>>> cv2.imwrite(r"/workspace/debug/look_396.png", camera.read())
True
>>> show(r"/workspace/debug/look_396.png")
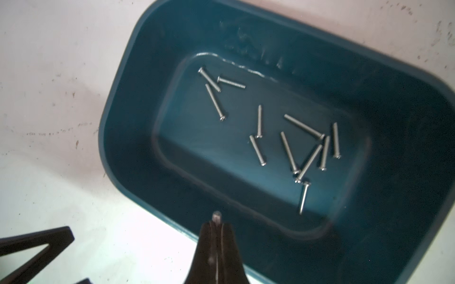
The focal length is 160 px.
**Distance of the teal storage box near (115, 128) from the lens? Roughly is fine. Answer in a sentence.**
The depth of the teal storage box near (115, 128) is 154 mm.

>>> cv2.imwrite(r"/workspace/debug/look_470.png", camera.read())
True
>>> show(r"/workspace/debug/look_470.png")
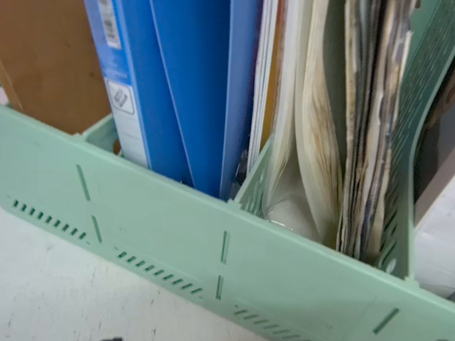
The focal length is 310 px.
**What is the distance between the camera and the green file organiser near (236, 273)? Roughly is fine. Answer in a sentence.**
The distance between the camera and the green file organiser near (236, 273) comes out to 156 mm.

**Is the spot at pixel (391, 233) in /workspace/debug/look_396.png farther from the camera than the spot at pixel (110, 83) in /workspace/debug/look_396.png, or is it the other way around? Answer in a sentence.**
As for the spot at pixel (391, 233) in /workspace/debug/look_396.png and the spot at pixel (110, 83) in /workspace/debug/look_396.png, the farther away is the spot at pixel (110, 83) in /workspace/debug/look_396.png.

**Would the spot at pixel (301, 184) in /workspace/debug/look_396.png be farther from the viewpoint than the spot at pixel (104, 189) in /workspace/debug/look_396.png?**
No.

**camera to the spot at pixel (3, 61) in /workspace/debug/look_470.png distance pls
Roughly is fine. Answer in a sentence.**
In camera coordinates, the spot at pixel (3, 61) in /workspace/debug/look_470.png has a depth of 173 mm.

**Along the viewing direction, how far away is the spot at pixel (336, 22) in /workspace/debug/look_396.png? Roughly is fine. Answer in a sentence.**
The image puts the spot at pixel (336, 22) in /workspace/debug/look_396.png at a depth of 167 mm.

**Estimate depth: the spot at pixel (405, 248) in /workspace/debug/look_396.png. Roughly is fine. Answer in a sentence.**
Looking through the camera, the spot at pixel (405, 248) in /workspace/debug/look_396.png is about 105 mm away.

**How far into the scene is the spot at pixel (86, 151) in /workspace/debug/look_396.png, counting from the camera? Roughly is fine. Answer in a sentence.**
From where the picture was taken, the spot at pixel (86, 151) in /workspace/debug/look_396.png is about 211 mm away.

